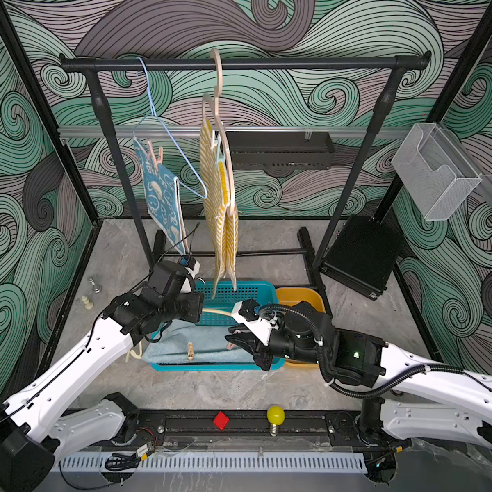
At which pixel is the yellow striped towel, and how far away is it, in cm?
(223, 226), 63.2 cm
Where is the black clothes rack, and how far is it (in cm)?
(319, 255), 97.6 cm
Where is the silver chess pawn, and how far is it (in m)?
(97, 288), 1.004 m
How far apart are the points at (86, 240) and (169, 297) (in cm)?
79.2
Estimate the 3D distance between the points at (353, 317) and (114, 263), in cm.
84.1
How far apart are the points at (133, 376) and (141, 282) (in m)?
0.406
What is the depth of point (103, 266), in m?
1.091
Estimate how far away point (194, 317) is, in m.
0.664
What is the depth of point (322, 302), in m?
0.917
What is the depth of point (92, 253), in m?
1.127
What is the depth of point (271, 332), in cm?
57.5
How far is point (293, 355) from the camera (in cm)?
55.1
